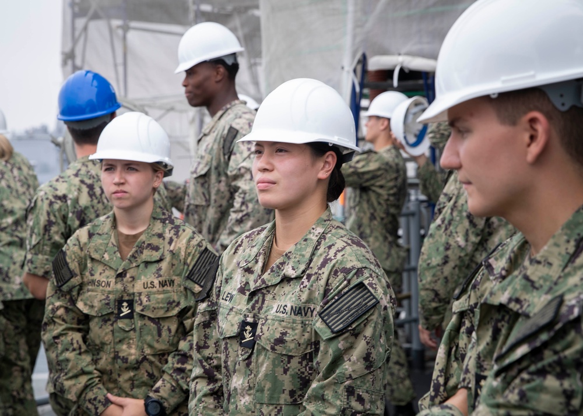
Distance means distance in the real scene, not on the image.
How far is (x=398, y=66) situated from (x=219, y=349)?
12.0 feet

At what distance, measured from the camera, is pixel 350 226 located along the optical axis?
533cm

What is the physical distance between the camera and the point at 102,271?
10.0 feet

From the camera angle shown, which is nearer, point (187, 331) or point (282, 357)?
point (282, 357)

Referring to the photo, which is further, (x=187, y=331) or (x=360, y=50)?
(x=360, y=50)

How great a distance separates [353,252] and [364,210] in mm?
3187

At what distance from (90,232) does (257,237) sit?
110 cm

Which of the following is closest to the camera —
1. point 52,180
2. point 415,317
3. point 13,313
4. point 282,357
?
point 282,357

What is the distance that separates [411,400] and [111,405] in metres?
2.91

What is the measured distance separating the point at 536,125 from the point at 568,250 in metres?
0.26

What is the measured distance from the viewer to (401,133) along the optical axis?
509cm

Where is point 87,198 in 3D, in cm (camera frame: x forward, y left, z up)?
(369, 112, 5)

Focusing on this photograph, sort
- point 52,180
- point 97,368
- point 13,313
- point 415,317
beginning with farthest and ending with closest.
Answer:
point 415,317 > point 13,313 > point 52,180 > point 97,368

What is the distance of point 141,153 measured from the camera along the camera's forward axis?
127 inches

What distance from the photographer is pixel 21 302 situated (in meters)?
4.73

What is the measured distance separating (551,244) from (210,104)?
3.18 meters

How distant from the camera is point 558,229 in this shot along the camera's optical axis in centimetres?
139

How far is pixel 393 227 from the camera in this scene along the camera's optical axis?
5477mm

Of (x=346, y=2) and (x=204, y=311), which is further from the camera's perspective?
(x=346, y=2)

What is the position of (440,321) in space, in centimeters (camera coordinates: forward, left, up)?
(383, -85, -65)

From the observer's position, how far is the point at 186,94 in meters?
4.27

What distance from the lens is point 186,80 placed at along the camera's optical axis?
14.0 ft

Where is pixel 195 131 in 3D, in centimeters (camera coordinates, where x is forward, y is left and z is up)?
(1163, 167, 133)
